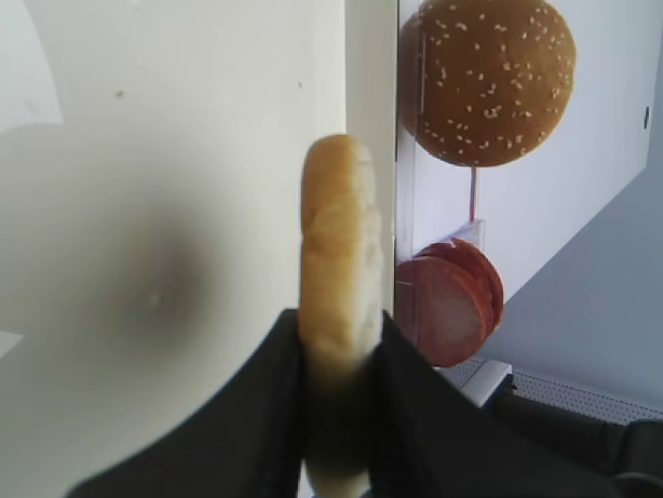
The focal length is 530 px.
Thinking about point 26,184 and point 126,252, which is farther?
point 126,252

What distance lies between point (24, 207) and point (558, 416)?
16.92 inches

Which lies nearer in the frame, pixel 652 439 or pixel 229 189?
pixel 229 189

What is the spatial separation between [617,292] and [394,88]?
148.8 centimetres

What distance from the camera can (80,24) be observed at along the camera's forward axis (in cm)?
15.0

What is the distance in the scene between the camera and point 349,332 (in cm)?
9.9

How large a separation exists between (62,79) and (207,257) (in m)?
0.081

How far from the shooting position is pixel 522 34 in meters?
0.242

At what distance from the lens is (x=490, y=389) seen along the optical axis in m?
0.469

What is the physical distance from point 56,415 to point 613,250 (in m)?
1.576

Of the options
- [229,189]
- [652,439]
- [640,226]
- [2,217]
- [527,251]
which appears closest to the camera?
[2,217]

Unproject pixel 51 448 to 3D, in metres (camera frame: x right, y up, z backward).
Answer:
(-0.085, -0.061, -0.165)

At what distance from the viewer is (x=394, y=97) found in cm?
25.4

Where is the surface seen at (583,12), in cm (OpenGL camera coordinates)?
(31.7, 29.8, -65.9)

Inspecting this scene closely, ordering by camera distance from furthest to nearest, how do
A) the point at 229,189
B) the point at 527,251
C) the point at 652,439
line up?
the point at 527,251, the point at 652,439, the point at 229,189

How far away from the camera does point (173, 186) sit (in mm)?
185

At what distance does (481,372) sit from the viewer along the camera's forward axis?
494 millimetres

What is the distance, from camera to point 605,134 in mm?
911

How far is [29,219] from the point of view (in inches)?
5.81

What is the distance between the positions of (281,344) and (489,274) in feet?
0.743

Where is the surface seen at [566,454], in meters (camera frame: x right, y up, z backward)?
(0.180, -0.157, -0.417)

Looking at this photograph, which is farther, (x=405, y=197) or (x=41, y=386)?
(x=405, y=197)

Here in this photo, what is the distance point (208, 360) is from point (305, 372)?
12.2 cm
